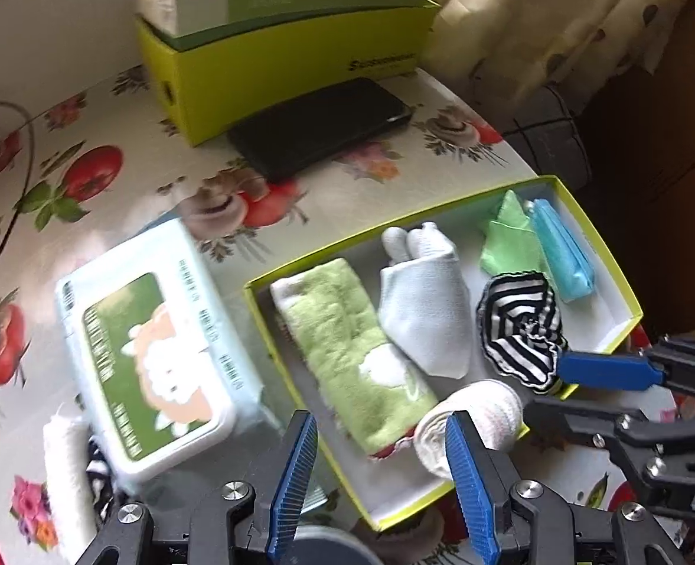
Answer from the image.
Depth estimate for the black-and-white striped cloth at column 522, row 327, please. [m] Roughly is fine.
about 0.21 m
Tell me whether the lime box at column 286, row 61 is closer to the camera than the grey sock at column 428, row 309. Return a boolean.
false
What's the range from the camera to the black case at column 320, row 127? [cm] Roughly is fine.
about 30 cm
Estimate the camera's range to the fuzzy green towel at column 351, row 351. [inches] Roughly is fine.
about 7 in
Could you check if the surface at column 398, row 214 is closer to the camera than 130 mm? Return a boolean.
false
